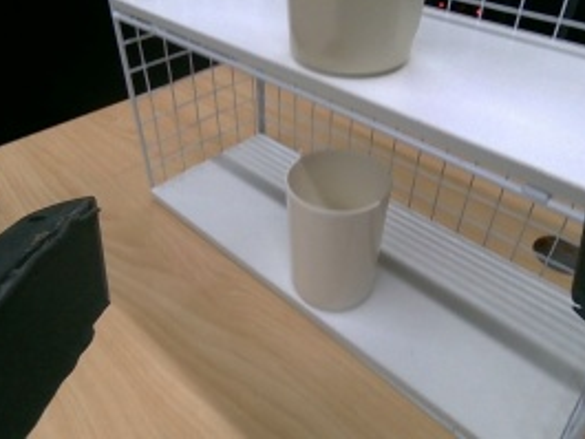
What is the longest measurement of the plain cream cup near (x=338, y=228) (centimetres)? Format: JSON -> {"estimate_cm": 12.0}
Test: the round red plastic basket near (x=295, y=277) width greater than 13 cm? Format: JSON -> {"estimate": null}
